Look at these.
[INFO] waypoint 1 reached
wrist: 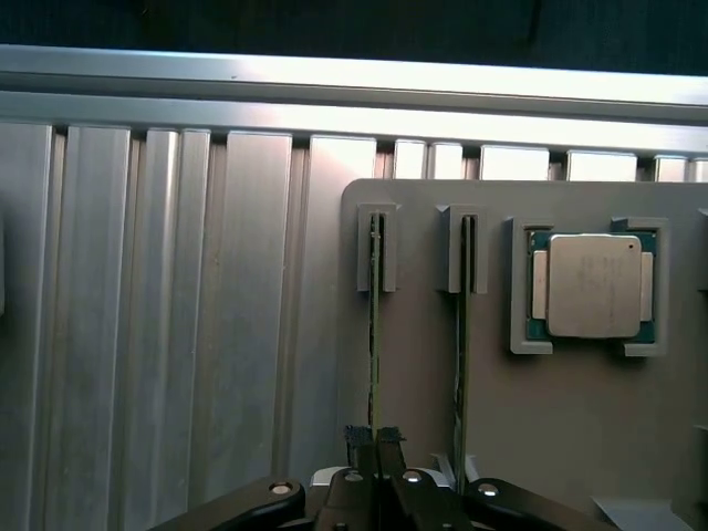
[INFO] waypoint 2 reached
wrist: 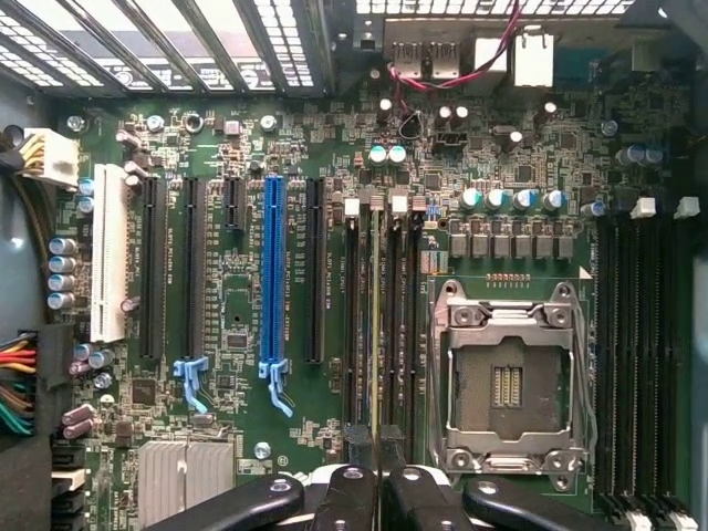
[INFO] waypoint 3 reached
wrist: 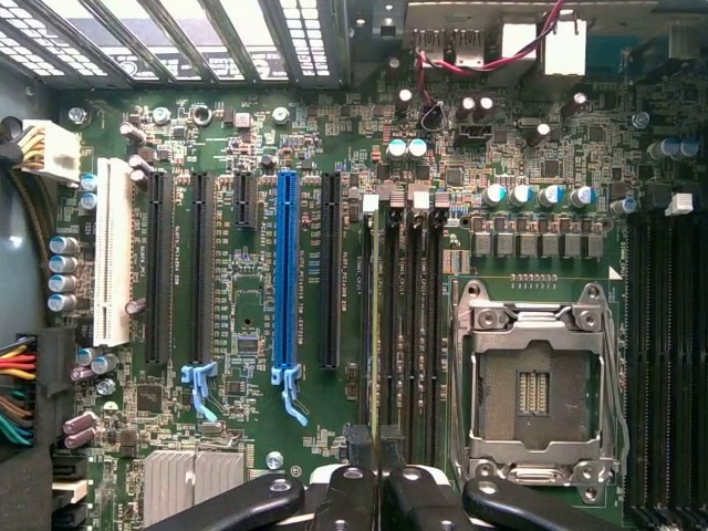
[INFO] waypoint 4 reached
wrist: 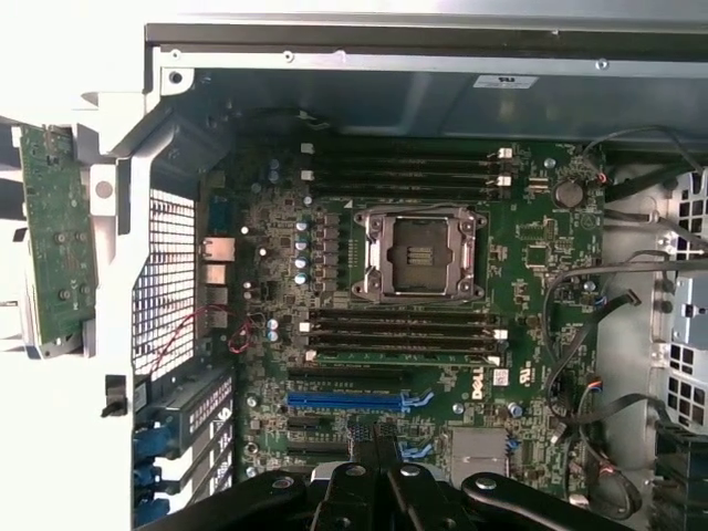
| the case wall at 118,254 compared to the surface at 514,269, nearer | the case wall at 118,254 |
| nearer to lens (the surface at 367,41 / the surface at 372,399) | the surface at 367,41 |
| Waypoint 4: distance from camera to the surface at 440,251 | 33.9 cm |
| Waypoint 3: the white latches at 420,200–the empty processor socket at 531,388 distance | 10.3 cm |
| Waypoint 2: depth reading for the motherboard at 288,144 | 22.0 cm |
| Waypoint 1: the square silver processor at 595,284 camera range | 17.9 cm |
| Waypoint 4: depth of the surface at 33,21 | 36.1 cm |
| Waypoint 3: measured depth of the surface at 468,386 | 20.3 cm |
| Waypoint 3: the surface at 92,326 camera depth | 20.8 cm |
